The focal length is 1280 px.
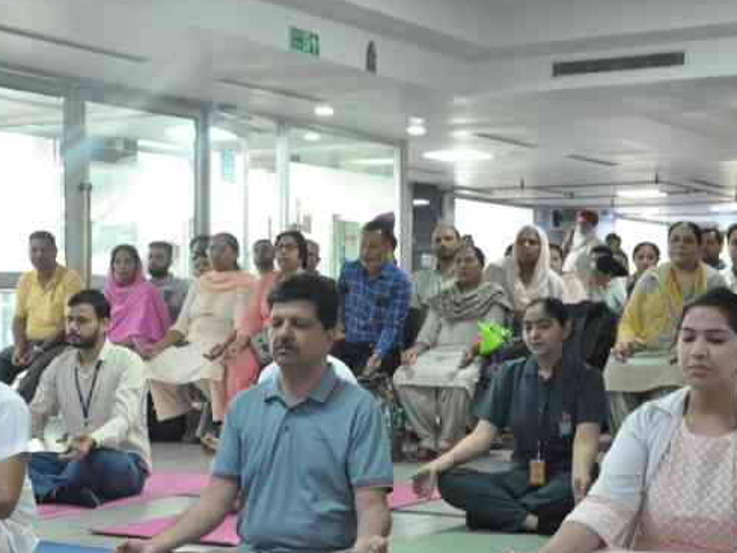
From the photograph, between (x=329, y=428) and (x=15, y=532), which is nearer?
(x=329, y=428)

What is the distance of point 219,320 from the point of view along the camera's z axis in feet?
28.0

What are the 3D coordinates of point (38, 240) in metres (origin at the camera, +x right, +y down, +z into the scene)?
(-2.17, -0.24, 8.36)

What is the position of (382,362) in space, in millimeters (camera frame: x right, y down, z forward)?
(84, 534, 7940)

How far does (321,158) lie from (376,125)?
80cm

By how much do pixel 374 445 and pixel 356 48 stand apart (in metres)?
6.56

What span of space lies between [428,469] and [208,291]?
4737mm

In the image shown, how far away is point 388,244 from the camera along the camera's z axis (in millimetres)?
7897

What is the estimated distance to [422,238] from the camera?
2021 cm

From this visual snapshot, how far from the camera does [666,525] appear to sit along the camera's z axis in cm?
312

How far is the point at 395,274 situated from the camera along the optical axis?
792cm

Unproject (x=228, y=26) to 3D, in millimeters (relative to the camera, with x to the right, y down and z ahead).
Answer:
(-917, -1635, 8378)

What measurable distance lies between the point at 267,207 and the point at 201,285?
379cm

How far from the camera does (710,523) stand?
3.07 m

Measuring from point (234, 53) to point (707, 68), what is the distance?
11.9 ft

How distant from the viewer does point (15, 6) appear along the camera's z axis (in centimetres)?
754

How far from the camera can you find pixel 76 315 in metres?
5.72

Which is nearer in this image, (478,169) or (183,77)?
(183,77)

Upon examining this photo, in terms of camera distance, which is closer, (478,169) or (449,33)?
(449,33)

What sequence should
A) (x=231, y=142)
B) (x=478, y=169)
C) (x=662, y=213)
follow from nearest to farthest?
(x=231, y=142), (x=478, y=169), (x=662, y=213)

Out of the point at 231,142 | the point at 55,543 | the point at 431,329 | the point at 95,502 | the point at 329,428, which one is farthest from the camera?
the point at 231,142

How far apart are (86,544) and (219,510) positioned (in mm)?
1697

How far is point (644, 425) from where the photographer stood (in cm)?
318
